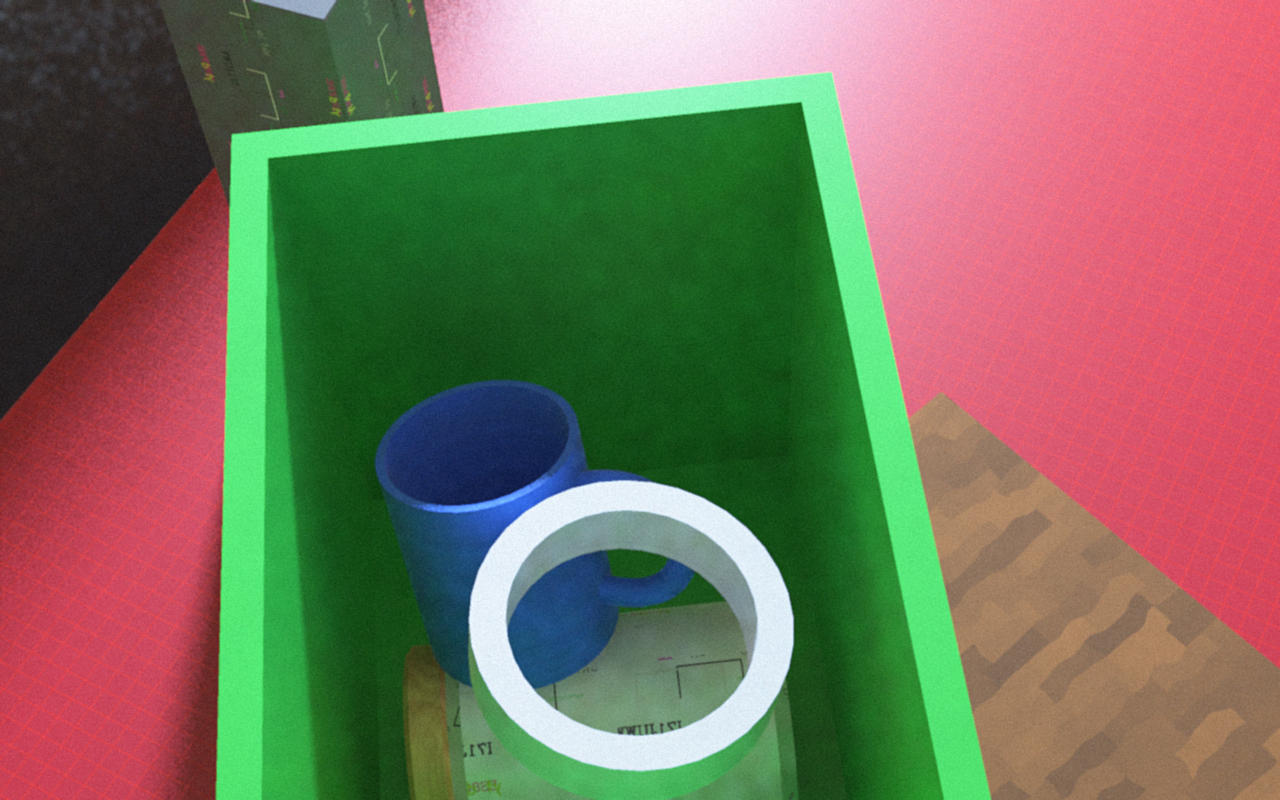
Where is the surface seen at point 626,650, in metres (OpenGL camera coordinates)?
(-0.005, -0.087, -0.665)

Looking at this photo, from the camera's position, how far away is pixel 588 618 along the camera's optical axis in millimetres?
647

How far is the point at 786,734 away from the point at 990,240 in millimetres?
309

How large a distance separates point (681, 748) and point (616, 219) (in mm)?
204

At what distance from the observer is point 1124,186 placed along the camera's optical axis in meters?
0.888

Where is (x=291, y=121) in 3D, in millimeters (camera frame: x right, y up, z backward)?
(-136, 109, -748)

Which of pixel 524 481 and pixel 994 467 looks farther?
pixel 994 467

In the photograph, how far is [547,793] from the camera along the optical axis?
649mm

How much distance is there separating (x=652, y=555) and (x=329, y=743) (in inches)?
7.87

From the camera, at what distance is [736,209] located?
67.2cm

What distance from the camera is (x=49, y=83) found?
1065 millimetres

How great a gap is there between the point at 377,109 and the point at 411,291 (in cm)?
10.1

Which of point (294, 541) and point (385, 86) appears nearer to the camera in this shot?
point (294, 541)

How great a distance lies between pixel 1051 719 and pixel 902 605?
0.783 ft

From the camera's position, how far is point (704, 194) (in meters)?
0.663

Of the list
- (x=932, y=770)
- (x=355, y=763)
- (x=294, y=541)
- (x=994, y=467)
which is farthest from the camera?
(x=994, y=467)

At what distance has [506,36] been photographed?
0.959 metres

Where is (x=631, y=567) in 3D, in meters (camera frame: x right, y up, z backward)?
(-0.003, -0.068, -0.782)

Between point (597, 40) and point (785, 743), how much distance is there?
1.408 ft

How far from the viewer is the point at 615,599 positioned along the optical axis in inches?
25.54

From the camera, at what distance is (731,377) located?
75.7cm

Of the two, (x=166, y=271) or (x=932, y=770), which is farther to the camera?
(x=166, y=271)

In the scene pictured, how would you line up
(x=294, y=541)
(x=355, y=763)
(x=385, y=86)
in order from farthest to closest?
(x=385, y=86) → (x=355, y=763) → (x=294, y=541)
